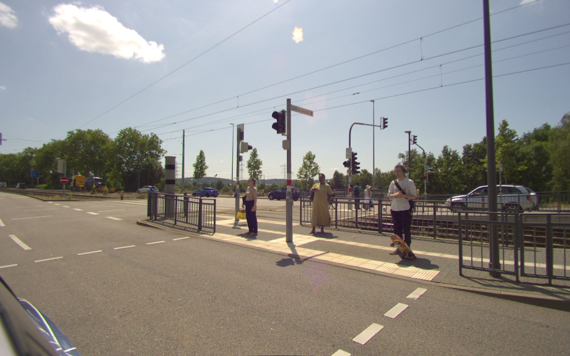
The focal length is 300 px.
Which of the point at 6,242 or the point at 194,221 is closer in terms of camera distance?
the point at 6,242

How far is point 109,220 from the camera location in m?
11.7

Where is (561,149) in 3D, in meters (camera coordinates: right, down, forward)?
(40.66, -3.82, 42.85)

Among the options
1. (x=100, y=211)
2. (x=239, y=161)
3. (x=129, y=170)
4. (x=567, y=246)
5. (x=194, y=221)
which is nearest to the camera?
(x=567, y=246)

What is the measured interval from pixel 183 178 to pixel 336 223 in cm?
5323

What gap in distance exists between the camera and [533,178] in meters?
47.8

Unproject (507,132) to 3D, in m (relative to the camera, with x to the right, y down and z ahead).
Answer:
(22.66, -4.34, 29.62)

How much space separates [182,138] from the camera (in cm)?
5854

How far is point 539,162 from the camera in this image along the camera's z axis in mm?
48649

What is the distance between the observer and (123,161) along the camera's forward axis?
66754 millimetres

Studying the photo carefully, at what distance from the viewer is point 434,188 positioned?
5763 cm

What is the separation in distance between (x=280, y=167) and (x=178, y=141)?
182 feet

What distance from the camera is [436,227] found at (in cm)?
750

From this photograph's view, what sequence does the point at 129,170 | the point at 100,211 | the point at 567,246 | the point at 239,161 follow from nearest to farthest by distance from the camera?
the point at 567,246, the point at 239,161, the point at 100,211, the point at 129,170

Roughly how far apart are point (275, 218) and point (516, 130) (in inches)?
1158

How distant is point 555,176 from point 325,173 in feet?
181

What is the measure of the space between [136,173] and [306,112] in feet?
211

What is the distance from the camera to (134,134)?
67.4m

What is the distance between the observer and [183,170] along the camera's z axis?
58250mm

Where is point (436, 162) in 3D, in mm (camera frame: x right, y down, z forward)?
(30371, -2741, 57533)

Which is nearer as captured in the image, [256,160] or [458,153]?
[256,160]

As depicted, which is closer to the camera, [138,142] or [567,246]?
[567,246]

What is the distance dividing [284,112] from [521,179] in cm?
5827
